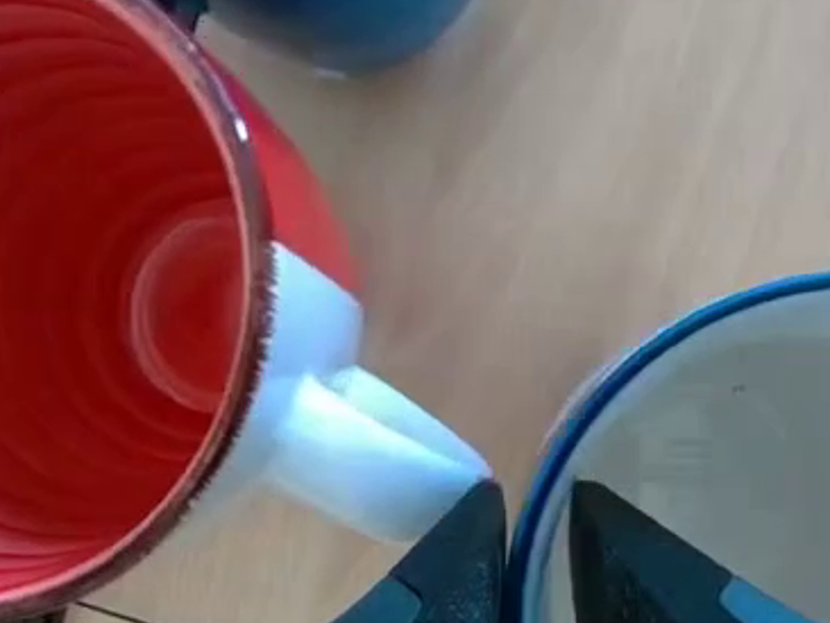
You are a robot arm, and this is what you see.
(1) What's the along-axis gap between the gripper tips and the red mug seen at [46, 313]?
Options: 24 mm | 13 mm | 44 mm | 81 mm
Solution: 44 mm
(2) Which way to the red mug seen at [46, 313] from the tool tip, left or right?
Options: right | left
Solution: left
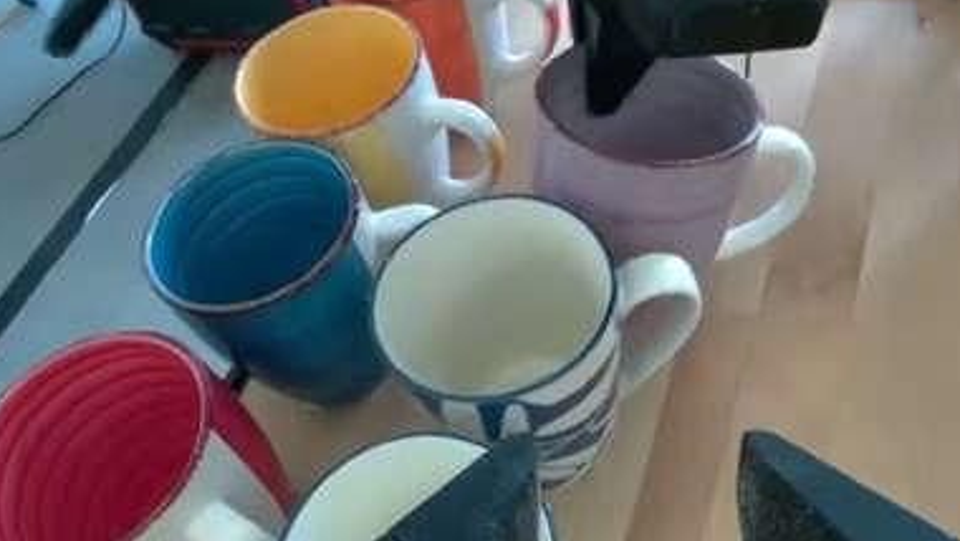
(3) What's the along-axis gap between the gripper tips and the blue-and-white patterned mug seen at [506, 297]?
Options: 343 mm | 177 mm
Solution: 177 mm
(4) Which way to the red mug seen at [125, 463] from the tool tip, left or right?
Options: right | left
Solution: left
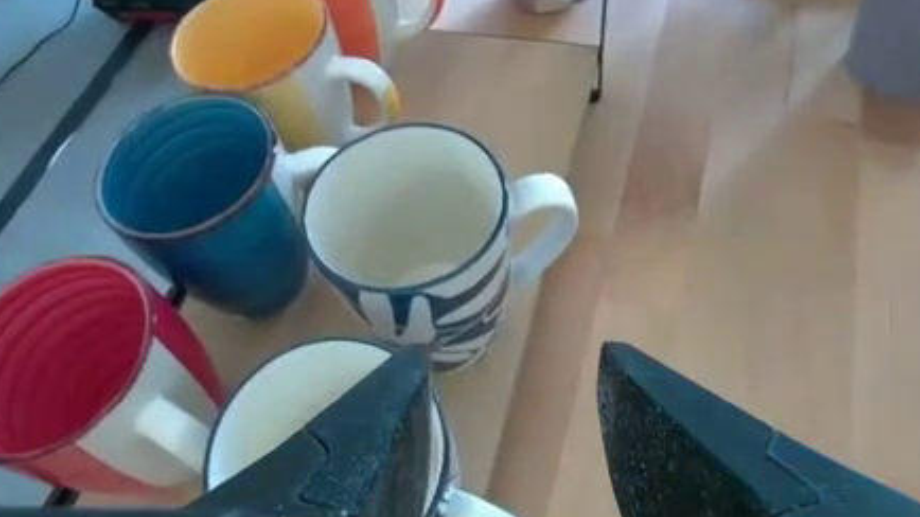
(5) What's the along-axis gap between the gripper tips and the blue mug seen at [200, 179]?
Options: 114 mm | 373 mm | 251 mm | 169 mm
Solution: 251 mm
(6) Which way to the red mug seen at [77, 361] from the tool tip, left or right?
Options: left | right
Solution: left
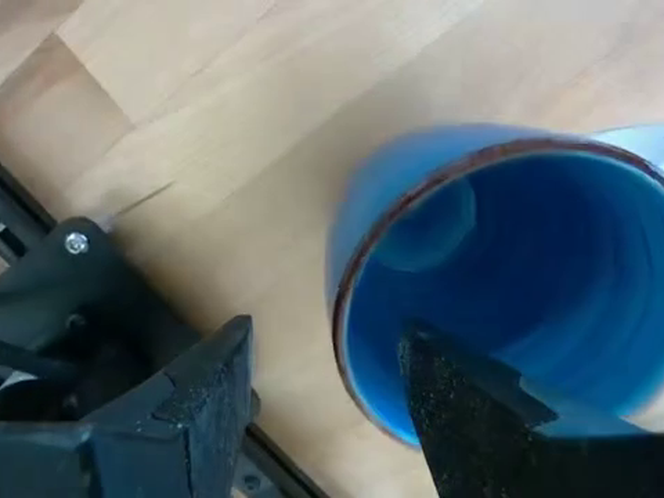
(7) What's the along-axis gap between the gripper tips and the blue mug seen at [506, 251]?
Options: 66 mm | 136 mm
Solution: 66 mm
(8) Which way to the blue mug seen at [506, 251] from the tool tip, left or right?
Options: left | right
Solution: right
